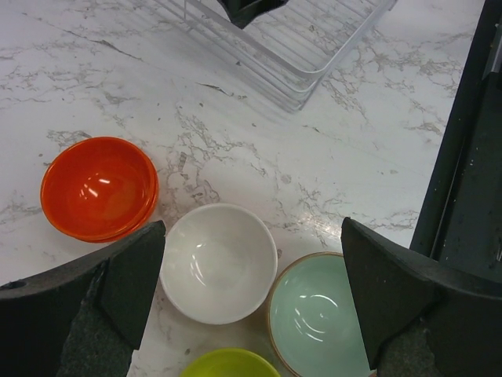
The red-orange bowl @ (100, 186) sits 0.264 m from the gripper's fingertips.
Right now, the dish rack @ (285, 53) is 0.372 m from the gripper tips.
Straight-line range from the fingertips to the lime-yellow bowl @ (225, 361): 0.201 m.
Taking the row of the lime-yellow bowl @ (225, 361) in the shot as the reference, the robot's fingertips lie above it.
